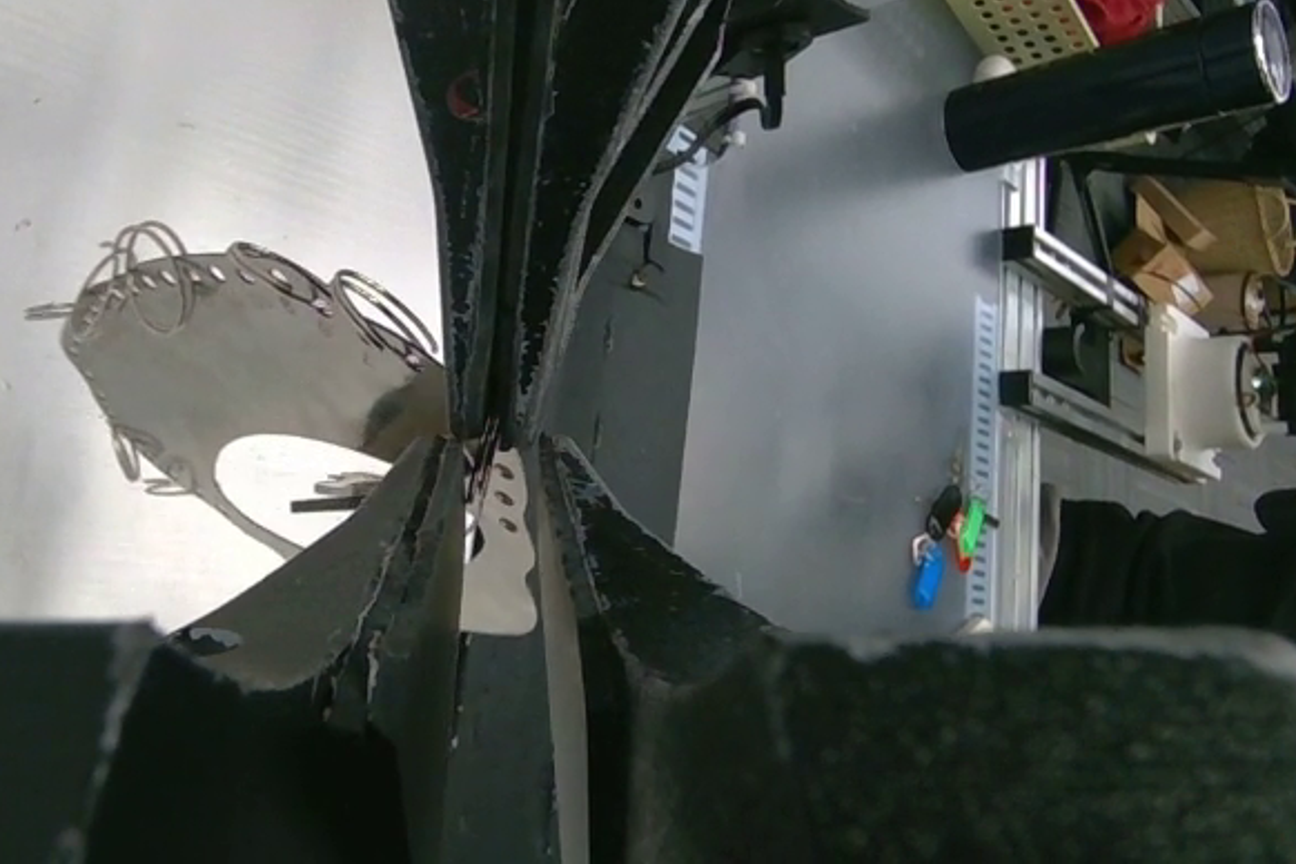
true width of the black cylinder ... 6.4 cm
camera range to the black cylinder ... 64.3 cm
